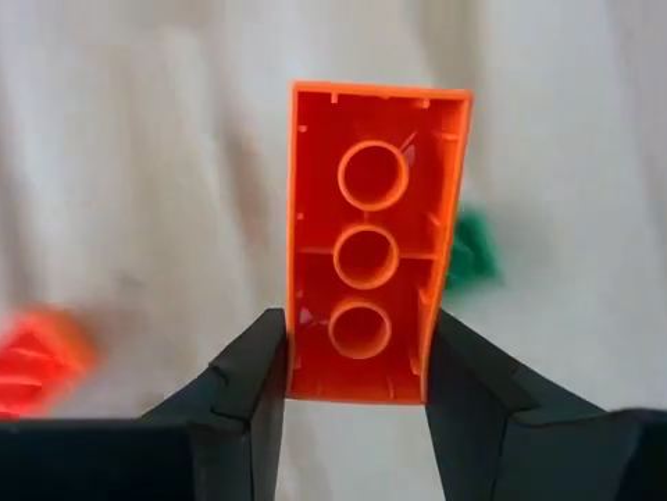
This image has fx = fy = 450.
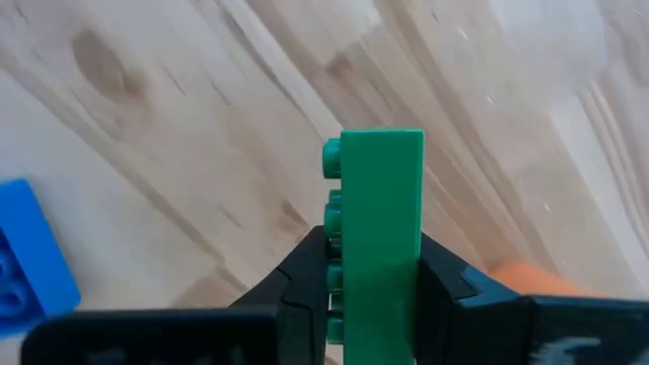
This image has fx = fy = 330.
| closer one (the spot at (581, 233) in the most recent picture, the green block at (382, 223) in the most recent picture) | The green block at (382, 223) in the most recent picture. |
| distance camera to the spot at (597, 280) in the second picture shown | 202 millimeters. |
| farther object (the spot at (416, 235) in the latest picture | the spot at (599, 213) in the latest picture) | The spot at (599, 213) in the latest picture. |
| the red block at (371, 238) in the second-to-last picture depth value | 92 millimeters. |
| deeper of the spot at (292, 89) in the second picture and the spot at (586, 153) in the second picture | The spot at (586, 153) in the second picture. |
